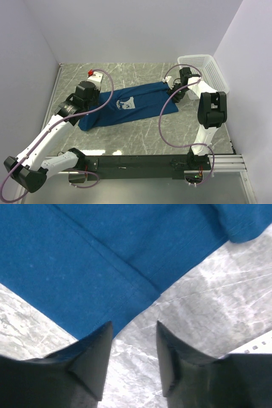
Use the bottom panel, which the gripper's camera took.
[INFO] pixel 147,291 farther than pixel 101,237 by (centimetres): 2.3
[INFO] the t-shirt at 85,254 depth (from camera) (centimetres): 15.0
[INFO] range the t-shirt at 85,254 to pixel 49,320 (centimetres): 9.0
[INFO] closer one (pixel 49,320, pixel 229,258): pixel 229,258
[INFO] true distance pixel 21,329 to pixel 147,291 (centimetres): 15.3
